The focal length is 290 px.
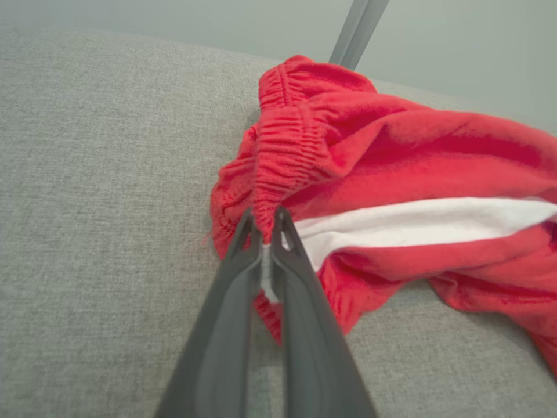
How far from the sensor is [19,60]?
17.5cm

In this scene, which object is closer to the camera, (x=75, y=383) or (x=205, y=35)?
(x=75, y=383)

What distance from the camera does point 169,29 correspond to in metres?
0.496

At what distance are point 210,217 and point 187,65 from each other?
0.510 ft

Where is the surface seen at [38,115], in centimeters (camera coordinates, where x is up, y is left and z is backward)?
(5.4, 13.8, -14.8)

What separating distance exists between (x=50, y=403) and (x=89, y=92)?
0.171 m

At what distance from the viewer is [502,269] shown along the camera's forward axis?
13.4 cm

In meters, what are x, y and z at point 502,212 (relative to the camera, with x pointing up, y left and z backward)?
(-0.002, -0.101, -0.131)

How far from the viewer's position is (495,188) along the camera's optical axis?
13.4 centimetres

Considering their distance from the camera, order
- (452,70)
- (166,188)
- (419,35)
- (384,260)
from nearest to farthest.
(384,260)
(166,188)
(419,35)
(452,70)

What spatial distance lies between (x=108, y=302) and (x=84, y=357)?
19 millimetres

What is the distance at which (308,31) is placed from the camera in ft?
1.814

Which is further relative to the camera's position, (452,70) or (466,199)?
(452,70)

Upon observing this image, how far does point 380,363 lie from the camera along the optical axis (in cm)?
12.0

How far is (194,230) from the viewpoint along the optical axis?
0.427ft

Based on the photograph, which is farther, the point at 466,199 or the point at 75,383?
the point at 466,199

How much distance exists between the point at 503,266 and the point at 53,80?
0.277 metres

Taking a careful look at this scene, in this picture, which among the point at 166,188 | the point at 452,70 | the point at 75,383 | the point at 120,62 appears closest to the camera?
the point at 75,383

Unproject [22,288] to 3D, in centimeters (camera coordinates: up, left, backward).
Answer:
(-3.0, 9.5, -9.7)

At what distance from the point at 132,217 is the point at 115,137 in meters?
0.058

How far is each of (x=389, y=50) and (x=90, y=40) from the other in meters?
0.611

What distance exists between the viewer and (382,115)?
130mm

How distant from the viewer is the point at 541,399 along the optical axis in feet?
0.431
